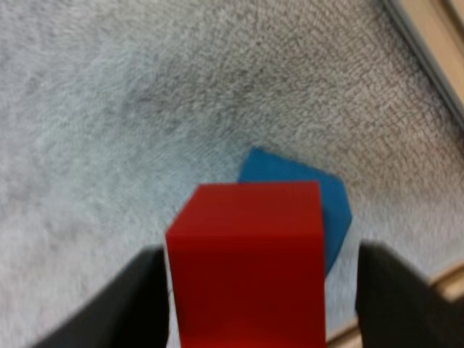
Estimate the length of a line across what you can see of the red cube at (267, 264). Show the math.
True size ≈ 3.6 cm
Opposite edges: (170, 265), (323, 264)
Size in the image = √((323 − 170)² + (265 − 264)²) = 153 px
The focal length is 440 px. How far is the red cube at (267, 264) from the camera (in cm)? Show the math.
Depth = focal length × true size ÷ size in the image = 440 × 3.6 ÷ 153 = 10.4 cm
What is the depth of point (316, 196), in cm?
12.5
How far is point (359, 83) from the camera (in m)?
0.17
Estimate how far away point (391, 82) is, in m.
0.17
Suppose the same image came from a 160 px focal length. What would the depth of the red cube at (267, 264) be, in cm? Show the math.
Depth = focal length × true size ÷ size in the image = 160 × 3.6 ÷ 153 = 3.8 cm
